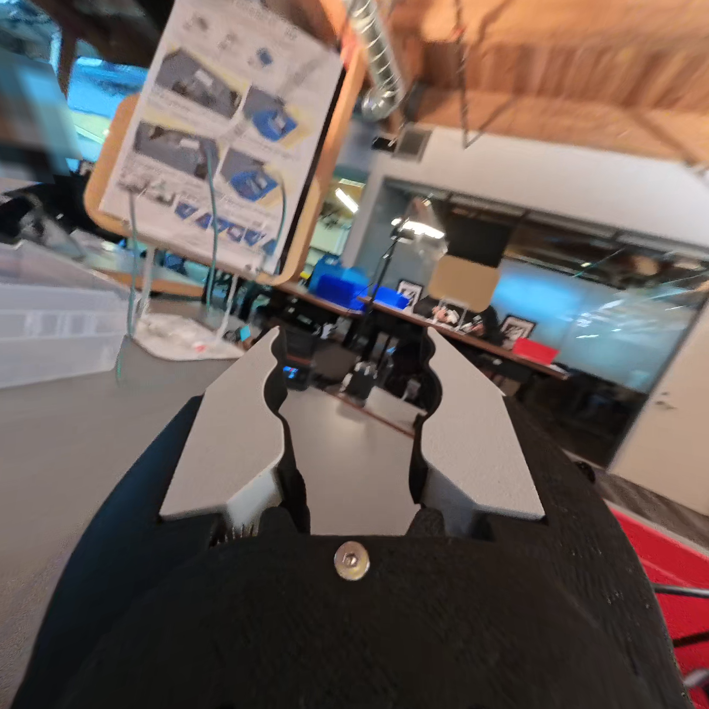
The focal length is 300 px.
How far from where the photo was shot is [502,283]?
140.57 inches

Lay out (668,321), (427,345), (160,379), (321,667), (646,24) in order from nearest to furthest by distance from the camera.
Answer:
(321,667) < (427,345) < (160,379) < (646,24) < (668,321)

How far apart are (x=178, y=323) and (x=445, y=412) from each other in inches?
26.18

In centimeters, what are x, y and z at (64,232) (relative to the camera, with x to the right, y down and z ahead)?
(-65.0, -27.3, 66.6)

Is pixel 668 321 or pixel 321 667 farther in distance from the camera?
pixel 668 321

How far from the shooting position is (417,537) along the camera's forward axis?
0.054m

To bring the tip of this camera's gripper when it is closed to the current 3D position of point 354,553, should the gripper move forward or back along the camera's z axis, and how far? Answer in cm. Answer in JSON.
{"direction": "back", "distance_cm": 10.1}

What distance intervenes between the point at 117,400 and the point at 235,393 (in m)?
0.316

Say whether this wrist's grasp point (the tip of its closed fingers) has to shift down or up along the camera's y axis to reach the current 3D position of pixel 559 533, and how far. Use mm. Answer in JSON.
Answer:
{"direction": "down", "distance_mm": 48}

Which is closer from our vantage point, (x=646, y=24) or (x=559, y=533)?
(x=559, y=533)

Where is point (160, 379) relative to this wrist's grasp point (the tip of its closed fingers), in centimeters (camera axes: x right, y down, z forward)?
(-25.6, 4.6, 24.0)

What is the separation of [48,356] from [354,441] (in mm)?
350

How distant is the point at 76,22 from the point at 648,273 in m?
7.866

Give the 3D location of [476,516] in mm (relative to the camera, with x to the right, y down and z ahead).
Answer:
(26, 34, 62)

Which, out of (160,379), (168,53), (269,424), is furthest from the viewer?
(168,53)

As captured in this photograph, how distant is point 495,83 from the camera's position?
3.196 m

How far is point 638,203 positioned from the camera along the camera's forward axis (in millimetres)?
3000

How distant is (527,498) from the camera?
63mm

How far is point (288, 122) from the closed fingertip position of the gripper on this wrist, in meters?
0.580

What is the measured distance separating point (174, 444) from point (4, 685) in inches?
6.12

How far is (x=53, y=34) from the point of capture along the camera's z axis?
13.873ft

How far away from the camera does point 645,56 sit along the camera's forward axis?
2.422 meters

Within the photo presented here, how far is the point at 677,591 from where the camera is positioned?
0.630 ft

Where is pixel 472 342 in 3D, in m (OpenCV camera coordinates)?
(0.637, -0.065, 1.607)

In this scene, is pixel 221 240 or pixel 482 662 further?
pixel 221 240

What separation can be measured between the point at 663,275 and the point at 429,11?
10.739ft

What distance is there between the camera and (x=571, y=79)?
285.4 cm
